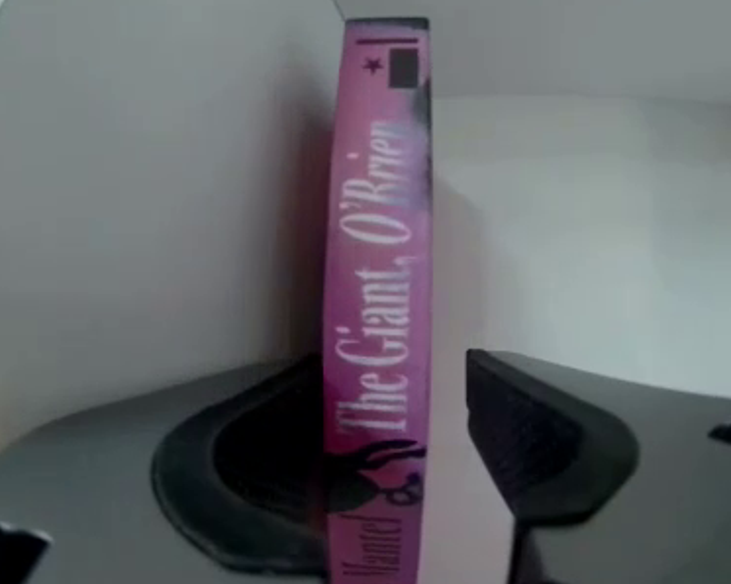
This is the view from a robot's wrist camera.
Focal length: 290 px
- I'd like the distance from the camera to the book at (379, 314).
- Depth: 8.2 centimetres.
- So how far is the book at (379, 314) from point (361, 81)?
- Around 7.1 centimetres.
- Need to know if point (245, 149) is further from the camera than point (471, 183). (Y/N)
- N.
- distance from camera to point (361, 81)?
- Maybe 7.6 centimetres.
